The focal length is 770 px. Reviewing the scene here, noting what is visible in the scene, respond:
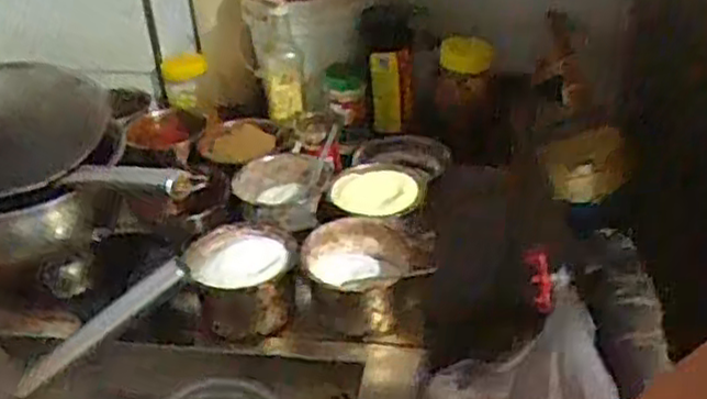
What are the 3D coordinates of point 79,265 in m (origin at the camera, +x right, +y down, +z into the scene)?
(-0.348, 0.084, 0.985)

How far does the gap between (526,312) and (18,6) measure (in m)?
0.954

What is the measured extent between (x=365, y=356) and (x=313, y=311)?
0.286 feet

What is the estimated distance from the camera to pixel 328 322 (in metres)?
0.902

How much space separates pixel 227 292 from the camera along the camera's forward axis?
2.954ft

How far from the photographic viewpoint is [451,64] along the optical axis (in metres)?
1.150

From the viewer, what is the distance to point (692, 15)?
61.2cm

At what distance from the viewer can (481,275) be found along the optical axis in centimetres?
91.7

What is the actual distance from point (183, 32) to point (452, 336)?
0.727 meters

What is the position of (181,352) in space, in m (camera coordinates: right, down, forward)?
(-0.203, 0.181, 0.917)

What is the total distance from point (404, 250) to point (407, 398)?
0.593 feet

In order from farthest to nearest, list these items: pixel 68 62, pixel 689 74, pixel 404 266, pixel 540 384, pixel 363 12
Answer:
pixel 68 62
pixel 363 12
pixel 404 266
pixel 540 384
pixel 689 74

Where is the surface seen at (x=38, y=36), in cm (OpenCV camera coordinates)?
(-52.8, -27.3, 130.1)

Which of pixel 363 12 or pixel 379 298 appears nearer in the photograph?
pixel 379 298

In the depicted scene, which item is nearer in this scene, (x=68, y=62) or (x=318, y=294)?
(x=318, y=294)

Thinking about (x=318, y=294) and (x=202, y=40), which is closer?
(x=318, y=294)

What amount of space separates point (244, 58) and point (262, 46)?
0.118 m

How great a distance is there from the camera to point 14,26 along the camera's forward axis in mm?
1303

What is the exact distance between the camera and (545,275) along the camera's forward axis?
0.795 metres

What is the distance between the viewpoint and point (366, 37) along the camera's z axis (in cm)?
116.1

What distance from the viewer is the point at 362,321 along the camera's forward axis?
903 mm

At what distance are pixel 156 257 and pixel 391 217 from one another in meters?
0.309

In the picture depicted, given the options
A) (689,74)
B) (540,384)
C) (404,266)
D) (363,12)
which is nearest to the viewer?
(689,74)
